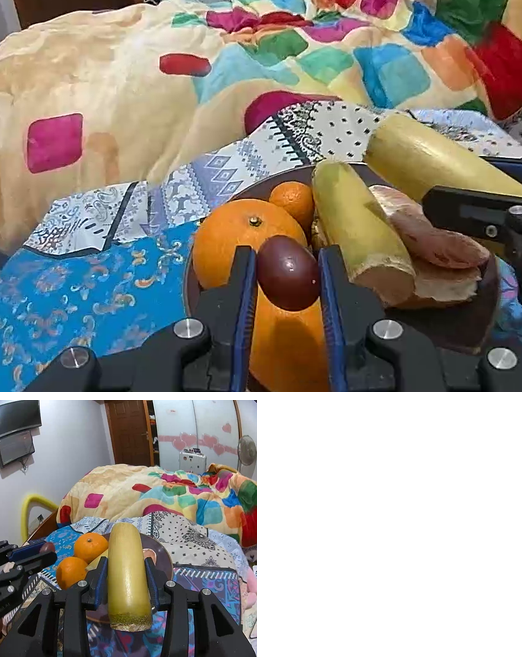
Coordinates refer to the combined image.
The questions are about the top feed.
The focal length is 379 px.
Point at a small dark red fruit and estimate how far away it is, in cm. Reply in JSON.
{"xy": [287, 273], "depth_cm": 11.0}
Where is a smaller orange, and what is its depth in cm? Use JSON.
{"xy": [292, 200], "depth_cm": 24.4}
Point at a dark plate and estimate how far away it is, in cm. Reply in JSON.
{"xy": [448, 327], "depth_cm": 18.3}
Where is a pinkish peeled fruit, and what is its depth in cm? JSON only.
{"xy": [436, 241], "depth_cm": 19.5}
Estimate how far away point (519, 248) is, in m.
0.10
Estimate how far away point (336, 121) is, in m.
0.43
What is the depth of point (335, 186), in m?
0.22
